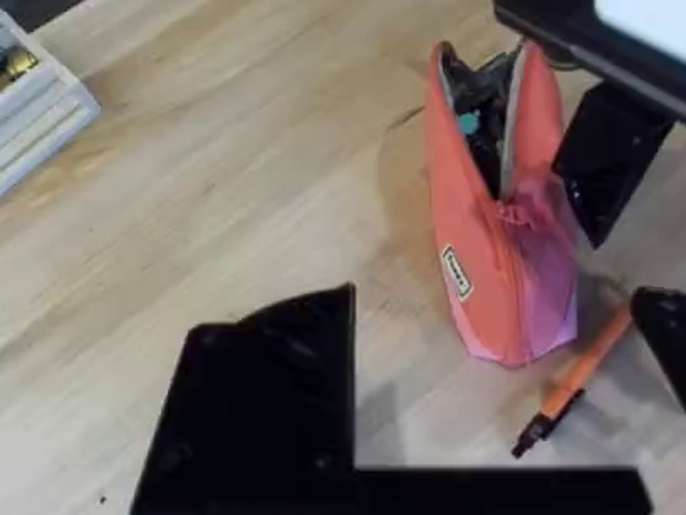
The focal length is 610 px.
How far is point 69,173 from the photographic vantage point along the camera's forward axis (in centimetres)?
52.3

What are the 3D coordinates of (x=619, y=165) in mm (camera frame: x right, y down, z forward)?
(148, -49, 322)

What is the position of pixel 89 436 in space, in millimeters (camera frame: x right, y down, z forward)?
(-177, 126, 434)

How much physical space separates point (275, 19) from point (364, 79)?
11.1cm

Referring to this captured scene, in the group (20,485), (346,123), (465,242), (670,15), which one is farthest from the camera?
(346,123)

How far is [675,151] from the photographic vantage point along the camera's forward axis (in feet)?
1.535

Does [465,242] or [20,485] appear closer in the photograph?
[465,242]

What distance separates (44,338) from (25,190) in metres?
0.136

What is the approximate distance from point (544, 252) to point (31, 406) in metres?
0.374

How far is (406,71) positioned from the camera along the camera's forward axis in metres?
0.525

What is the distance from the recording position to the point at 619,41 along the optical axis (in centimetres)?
17.4

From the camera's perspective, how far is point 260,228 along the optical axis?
48.2 centimetres

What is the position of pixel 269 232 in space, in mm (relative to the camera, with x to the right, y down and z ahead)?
(-58, -20, 480)

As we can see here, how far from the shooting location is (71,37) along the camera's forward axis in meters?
0.584

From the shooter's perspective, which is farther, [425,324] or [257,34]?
[257,34]

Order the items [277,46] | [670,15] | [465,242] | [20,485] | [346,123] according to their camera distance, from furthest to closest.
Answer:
[277,46] → [346,123] → [20,485] → [465,242] → [670,15]

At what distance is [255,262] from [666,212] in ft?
1.021

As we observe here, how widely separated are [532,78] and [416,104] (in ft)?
0.410

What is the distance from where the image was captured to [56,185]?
1.704 feet

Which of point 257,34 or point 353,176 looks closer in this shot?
point 353,176

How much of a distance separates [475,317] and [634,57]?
24.5cm

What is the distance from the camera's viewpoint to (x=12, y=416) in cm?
44.6

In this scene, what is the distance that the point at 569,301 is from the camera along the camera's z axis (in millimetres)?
401
